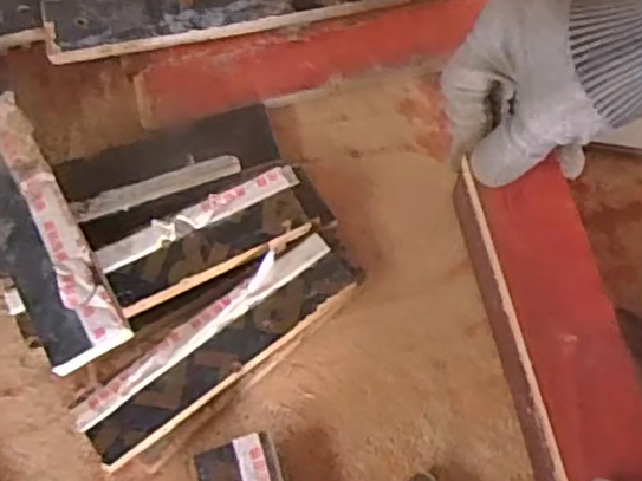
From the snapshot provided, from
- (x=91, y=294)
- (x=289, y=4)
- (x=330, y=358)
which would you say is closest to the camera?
(x=91, y=294)

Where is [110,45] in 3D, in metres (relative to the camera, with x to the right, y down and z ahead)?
(-0.132, -0.122, 0.485)

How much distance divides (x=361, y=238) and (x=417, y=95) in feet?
0.351

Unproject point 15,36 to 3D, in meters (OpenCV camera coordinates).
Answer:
(-0.200, -0.134, 0.510)

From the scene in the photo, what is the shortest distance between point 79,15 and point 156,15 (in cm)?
4.8

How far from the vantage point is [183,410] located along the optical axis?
40.8 centimetres

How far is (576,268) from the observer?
1.284ft

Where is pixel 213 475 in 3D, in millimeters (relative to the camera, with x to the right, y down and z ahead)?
(-55, 120, 396)

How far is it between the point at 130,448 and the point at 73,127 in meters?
0.212

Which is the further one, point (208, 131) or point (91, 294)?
point (208, 131)

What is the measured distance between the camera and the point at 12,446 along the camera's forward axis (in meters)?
0.428

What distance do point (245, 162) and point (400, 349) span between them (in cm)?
14.6

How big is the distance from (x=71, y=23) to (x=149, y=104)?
73 millimetres

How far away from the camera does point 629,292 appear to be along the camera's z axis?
45.1 cm

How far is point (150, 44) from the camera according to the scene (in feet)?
1.604

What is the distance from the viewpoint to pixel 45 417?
17.06 inches

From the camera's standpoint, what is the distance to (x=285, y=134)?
0.479m

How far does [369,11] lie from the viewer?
499 mm

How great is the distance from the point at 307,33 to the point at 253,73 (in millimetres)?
44

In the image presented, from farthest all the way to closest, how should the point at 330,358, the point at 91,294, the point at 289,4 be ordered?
the point at 289,4 > the point at 330,358 > the point at 91,294

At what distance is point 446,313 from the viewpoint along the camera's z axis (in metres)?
0.448

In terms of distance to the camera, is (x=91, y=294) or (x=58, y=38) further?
(x=58, y=38)

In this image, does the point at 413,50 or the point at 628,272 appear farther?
the point at 413,50
